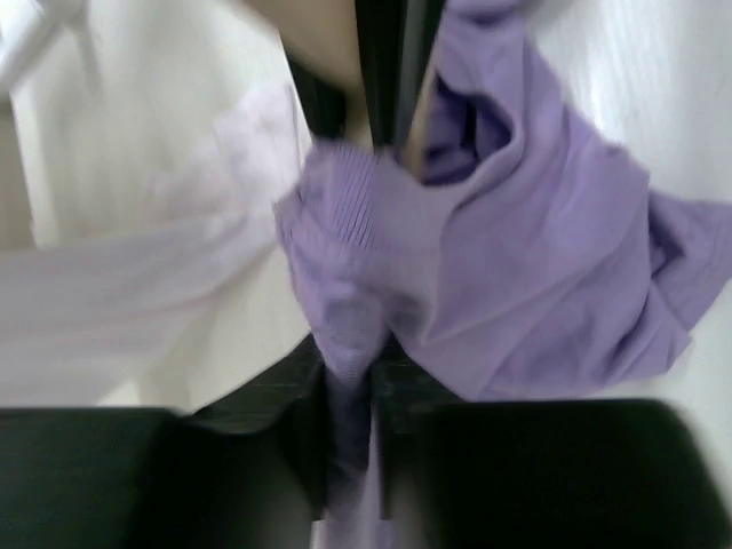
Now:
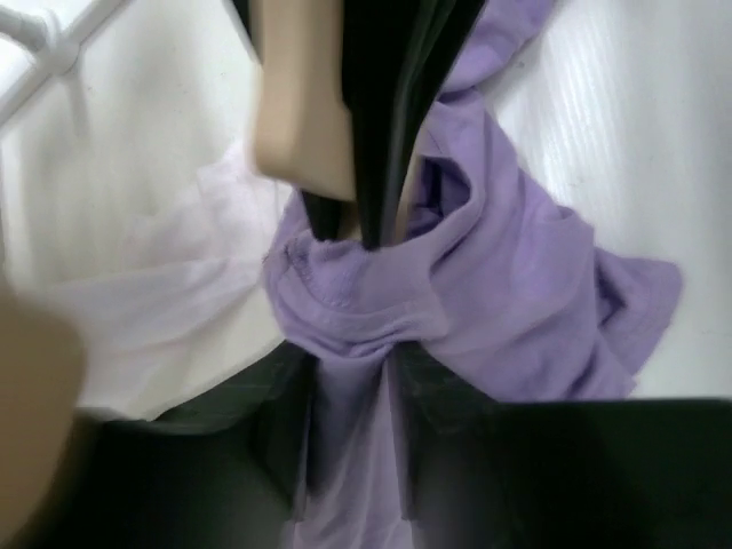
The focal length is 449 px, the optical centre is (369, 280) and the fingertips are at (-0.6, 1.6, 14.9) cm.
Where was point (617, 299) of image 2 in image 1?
[673, 247]
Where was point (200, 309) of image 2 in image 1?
[220, 265]
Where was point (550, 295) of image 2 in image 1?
[593, 244]
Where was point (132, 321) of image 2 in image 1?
[152, 278]
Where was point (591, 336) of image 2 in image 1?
[642, 288]
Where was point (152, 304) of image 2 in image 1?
[172, 261]
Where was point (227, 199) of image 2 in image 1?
[245, 149]
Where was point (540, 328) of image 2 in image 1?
[585, 280]
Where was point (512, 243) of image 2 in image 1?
[553, 187]
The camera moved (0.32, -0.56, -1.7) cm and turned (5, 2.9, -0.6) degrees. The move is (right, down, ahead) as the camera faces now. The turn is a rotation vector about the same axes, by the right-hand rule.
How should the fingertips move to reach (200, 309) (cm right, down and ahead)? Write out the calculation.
Same point in image 1: (220, 265)
Lens distortion: small
With the camera's turn undone = (220, 265) rotated by (-5, -2.9, 0.6) degrees = (194, 303)
Disparity in x = 194 − 200 = -6 px, too small to triangulate
Depth by eye ≈ 34.1 cm
Right of the camera = (x − centre x) × depth ÷ focal length = (200 − 369) × 34.1 ÷ 449 = -12.8 cm
Down from the camera = (y − centre y) × depth ÷ focal length = (309 − 280) × 34.1 ÷ 449 = 2.2 cm
Offset = (right, down, depth) − fingertips = (-12.8, 2.2, 34.1) − (-0.6, 1.6, 14.9) = (-12.2, 0.6, 19.2) cm
Between the fingers? no
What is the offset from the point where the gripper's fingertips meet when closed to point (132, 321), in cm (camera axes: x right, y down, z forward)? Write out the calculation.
Same point in image 1: (152, 278)
Lens distortion: small, but the point shifts too little to triangulate reliably
Depth by eye ≈ 29.5 cm
Right of the camera = (x − centre x) × depth ÷ focal length = (132 − 369) × 29.5 ÷ 449 = -15.6 cm
Down from the camera = (y − centre y) × depth ÷ focal length = (321 − 280) × 29.5 ÷ 449 = 2.7 cm
Offset = (right, down, depth) − fingertips = (-15.6, 2.7, 29.5) − (-0.6, 1.6, 14.9) = (-15.0, 1.1, 14.6) cm
Between the fingers? no
